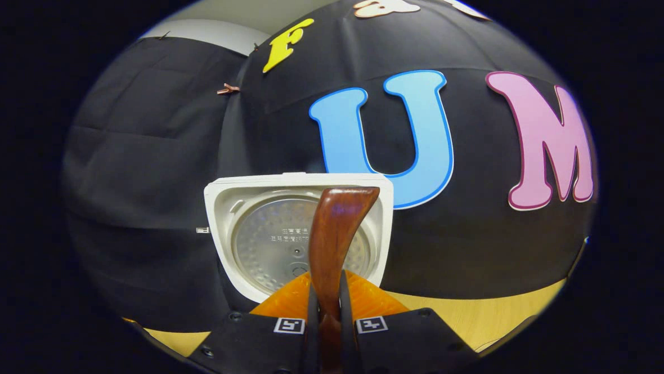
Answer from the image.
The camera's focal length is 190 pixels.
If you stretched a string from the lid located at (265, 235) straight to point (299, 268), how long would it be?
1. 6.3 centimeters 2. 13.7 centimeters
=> 1. 6.3 centimeters
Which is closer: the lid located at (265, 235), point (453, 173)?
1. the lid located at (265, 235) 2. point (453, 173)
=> 1. the lid located at (265, 235)
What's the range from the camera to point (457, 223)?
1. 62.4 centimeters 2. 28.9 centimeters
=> 2. 28.9 centimeters
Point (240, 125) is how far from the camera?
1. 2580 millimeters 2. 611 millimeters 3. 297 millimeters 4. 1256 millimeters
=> 2. 611 millimeters
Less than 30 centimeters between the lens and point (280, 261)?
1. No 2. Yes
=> 2. Yes
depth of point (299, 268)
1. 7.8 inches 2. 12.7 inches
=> 1. 7.8 inches
